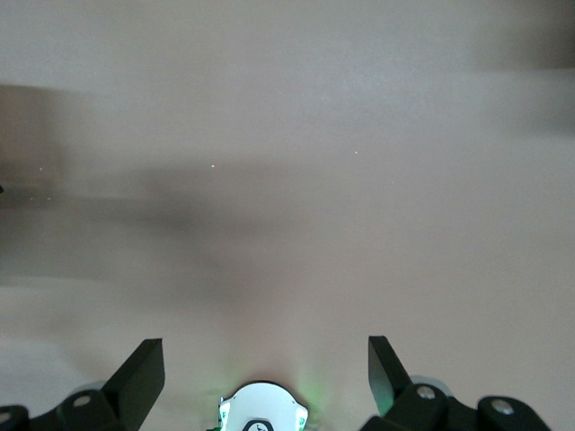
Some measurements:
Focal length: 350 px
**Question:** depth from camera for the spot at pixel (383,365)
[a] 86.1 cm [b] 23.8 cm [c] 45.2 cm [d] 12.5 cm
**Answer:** [d]

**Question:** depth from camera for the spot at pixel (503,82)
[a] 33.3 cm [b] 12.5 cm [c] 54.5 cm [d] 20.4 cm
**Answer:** [c]

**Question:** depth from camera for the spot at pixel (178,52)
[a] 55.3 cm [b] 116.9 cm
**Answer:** [a]

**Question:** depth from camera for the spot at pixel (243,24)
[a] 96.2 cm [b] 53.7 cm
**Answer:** [b]

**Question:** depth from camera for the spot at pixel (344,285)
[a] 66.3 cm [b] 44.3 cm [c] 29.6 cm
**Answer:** [a]

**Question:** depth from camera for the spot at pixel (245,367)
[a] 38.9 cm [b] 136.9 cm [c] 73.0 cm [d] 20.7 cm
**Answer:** [c]

